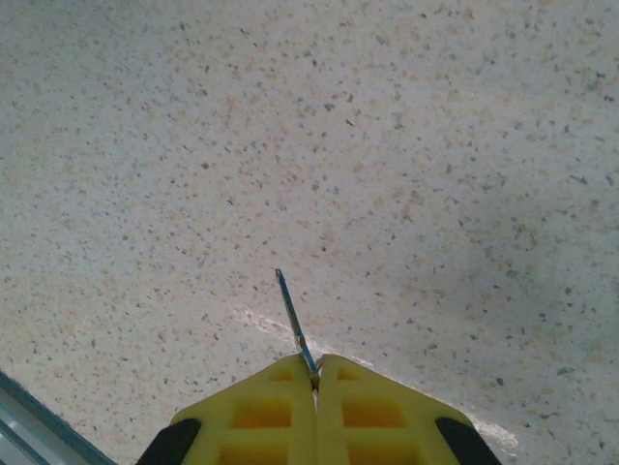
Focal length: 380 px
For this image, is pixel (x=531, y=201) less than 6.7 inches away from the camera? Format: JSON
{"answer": true}
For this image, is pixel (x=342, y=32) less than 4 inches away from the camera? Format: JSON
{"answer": false}
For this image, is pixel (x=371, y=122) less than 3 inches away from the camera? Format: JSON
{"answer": false}
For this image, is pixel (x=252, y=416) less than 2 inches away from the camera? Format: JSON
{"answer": false}
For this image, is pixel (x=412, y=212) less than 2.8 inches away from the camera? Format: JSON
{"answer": false}
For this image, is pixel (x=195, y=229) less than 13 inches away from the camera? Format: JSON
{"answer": true}
